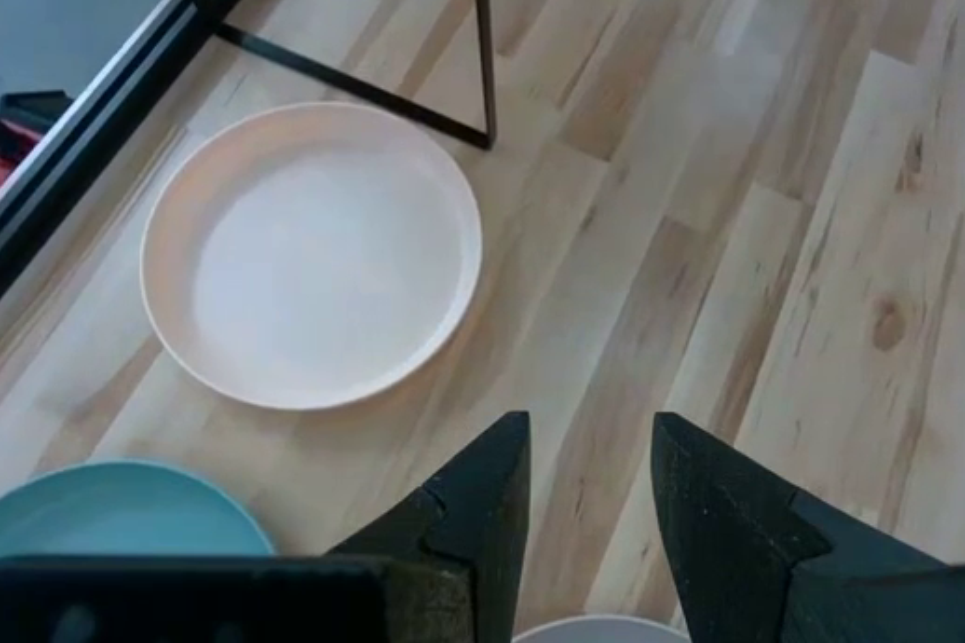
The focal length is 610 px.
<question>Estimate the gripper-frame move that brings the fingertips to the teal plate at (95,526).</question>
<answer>left 23.8 centimeters, down 13.9 centimeters and forward 15.4 centimeters</answer>
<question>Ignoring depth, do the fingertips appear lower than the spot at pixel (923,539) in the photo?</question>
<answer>no</answer>
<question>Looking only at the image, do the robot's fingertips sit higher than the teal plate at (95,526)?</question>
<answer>yes</answer>
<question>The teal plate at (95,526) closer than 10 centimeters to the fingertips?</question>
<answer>no</answer>
